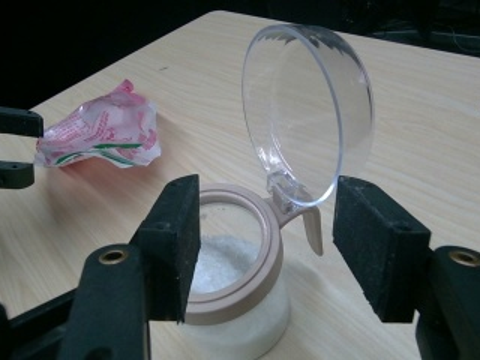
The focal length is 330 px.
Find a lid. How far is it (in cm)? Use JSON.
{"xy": [306, 93], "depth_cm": 16.0}
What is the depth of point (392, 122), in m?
0.347
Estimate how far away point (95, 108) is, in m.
0.376
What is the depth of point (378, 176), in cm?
30.0
